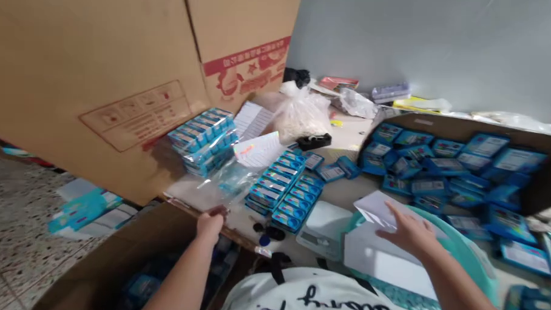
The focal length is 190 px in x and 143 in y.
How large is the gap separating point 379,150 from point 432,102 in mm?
542

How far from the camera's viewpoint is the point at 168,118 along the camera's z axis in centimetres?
52.8

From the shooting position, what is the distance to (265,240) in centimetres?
61.8

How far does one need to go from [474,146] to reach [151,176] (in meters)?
1.071

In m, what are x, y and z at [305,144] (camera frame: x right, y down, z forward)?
(0.128, -0.064, 0.810)

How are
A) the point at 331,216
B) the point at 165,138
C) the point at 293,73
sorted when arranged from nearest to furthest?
the point at 165,138 < the point at 331,216 < the point at 293,73

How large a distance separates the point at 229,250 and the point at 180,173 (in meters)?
0.681

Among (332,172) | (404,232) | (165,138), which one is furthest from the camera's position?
(332,172)

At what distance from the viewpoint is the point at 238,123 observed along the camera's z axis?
84.5 centimetres

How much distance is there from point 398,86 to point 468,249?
3.012 feet

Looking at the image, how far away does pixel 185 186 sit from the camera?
745 millimetres

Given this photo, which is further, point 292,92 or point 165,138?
point 292,92

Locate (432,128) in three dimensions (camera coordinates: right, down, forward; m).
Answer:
(0.544, -0.127, 0.643)

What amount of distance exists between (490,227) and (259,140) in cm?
80.2

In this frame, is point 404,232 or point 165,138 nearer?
point 404,232

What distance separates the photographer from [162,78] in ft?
1.360

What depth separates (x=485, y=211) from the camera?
0.630 metres

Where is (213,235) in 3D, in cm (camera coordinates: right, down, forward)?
(-14.5, 24.7, 48.0)

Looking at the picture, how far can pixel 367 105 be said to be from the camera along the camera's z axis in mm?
977

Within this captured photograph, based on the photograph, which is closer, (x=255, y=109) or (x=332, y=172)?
(x=332, y=172)

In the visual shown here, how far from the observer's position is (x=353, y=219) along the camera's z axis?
0.556 m

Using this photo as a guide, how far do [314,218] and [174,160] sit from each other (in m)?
0.546

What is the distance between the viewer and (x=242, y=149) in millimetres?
704
